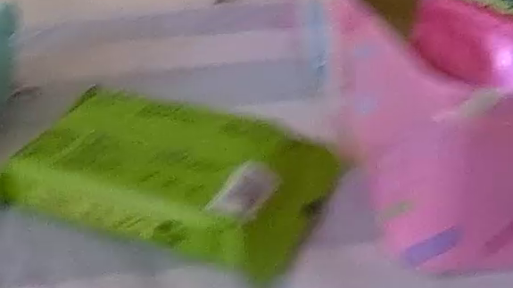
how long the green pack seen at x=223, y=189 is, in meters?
about 0.117 m
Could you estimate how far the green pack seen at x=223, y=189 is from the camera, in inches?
about 9.3 in
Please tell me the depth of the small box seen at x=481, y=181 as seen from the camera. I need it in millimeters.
about 209 mm
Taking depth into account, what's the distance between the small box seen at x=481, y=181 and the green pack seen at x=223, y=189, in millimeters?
about 90 mm
